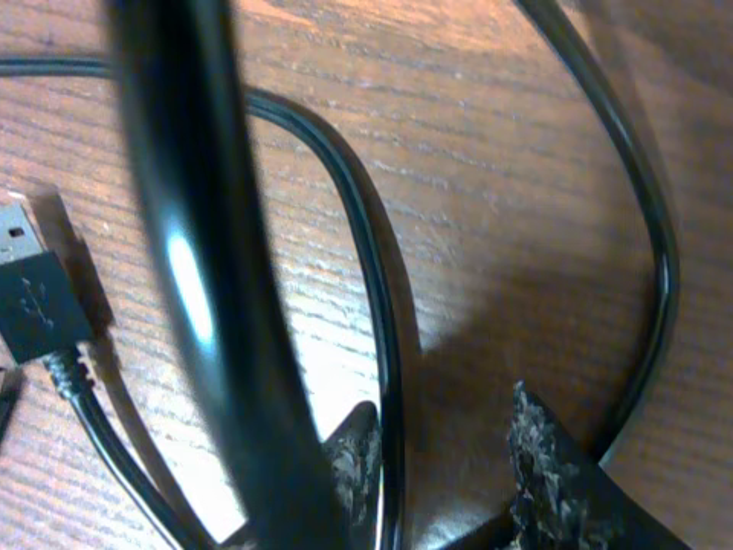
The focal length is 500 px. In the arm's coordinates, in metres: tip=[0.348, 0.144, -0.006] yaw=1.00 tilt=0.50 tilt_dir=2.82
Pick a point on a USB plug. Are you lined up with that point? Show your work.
USB plug: at (20, 281)
Where the gripper would land: (437, 448)
Offset right in the picture ≈ -0.086 m
Offset up in the picture ≈ 0.033 m
Picture right, in the arm's axes = (cos(yaw), sin(yaw)) = (cos(1.00), sin(1.00)) = (0.540, 0.841)
Picture up, in the arm's axes = (-sin(yaw), cos(yaw)) = (-0.841, 0.540)
Move = offset right * picture right + offset up * picture up = -0.086 * (0.540, 0.841) + 0.033 * (-0.841, 0.540) = (-0.074, -0.055) m
Target = tip + move = (0.348, 0.144) + (-0.074, -0.055) = (0.274, 0.089) m
Length of the move = sqrt((-0.074)^2 + (-0.055)^2) = 0.092 m
Lined up (within 0.02 m)? 0.092 >= 0.02, so no
